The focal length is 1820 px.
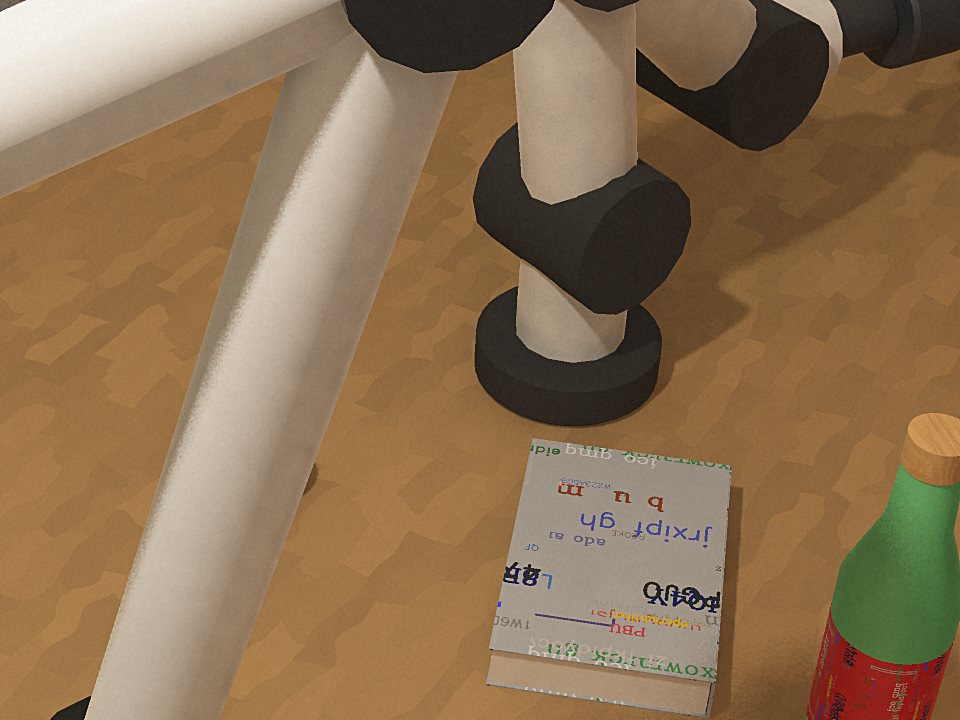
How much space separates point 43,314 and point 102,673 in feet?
1.900

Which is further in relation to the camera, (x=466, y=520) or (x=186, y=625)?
(x=466, y=520)

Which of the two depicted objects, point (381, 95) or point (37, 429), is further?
point (37, 429)

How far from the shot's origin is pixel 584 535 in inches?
40.94

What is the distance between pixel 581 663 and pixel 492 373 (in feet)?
0.838

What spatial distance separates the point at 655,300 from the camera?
1.275m

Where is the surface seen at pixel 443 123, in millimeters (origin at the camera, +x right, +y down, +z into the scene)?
(-29, -189, 1452)

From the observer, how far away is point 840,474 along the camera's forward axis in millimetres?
1137

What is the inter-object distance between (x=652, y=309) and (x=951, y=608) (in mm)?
458

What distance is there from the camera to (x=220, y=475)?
61.6 centimetres

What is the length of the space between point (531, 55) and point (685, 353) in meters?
0.287

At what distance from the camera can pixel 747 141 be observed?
3.912 ft

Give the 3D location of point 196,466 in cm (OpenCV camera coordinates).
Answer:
(-9.6, 3.6, 61.9)

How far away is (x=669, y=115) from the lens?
58.24 inches

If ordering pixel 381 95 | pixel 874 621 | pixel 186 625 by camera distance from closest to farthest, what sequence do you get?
pixel 381 95
pixel 186 625
pixel 874 621

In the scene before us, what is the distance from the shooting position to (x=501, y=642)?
38.24 inches

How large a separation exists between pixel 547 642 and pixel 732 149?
1.934ft

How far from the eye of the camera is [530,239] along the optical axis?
110.1 centimetres

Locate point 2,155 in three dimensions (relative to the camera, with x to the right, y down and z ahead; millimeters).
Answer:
(-138, -59, 527)

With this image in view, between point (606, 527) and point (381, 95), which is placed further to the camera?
point (606, 527)

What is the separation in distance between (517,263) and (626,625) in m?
0.385

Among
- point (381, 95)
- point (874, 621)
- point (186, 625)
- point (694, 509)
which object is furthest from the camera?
point (694, 509)

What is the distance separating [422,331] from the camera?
1.233 meters
